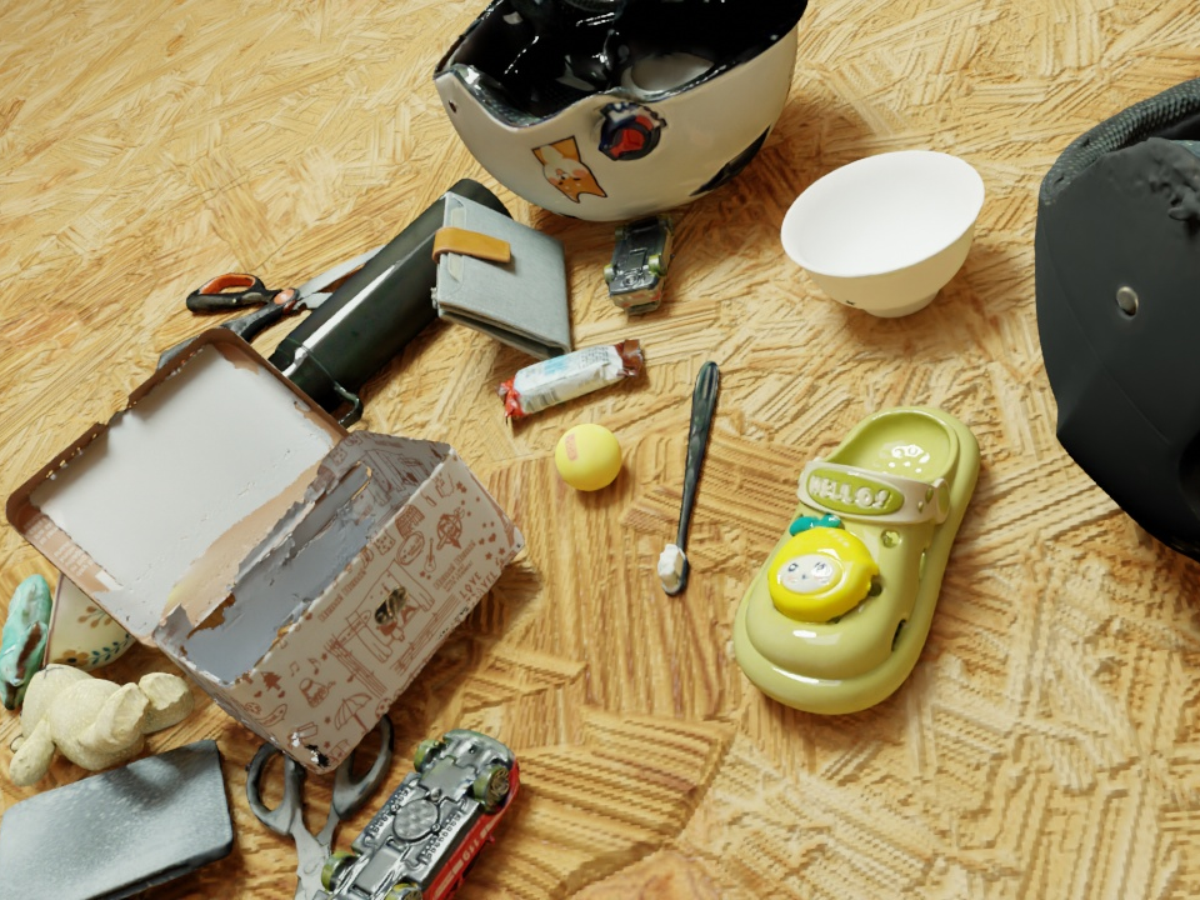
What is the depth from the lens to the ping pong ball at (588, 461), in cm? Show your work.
Edges: (588, 423), (588, 492)
Real size across the line of sight ≈ 4.1 cm
Size in the image = 492 - 423 = 69 px
Focal length ≈ 1150 px
Depth = focal length * real size / size in the image = 1150 * 4.1 / 69 = 68.3 cm
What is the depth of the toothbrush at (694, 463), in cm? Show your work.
Edges: (708, 362), (669, 596)
Real size across the line of sight ≈ 13.8 cm
Size in the image = sqrt((708 - 669)^2 + (596 - 362)^2) = 237 px
Depth = focal length * real size / size in the image = 1150 * 13.8 / 237 = 67.0 cm
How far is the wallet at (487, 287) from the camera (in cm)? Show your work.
Edges: (448, 192), (570, 350)
Real size across the line of sight ≈ 14.2 cm
Size in the image = sqrt((570 - 448)^2 + (350 - 192)^2) = 200 px
Depth = focal length * real size / size in the image = 1150 * 14.2 / 200 = 81.7 cm
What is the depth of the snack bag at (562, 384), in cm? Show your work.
Edges: (502, 399), (641, 349)
Real size across the line of sight ≈ 9.8 cm
Size in the image = sqrt((641 - 502)^2 + (399 - 349)^2) = 148 px
Depth = focal length * real size / size in the image = 1150 * 9.8 / 148 = 76.1 cm
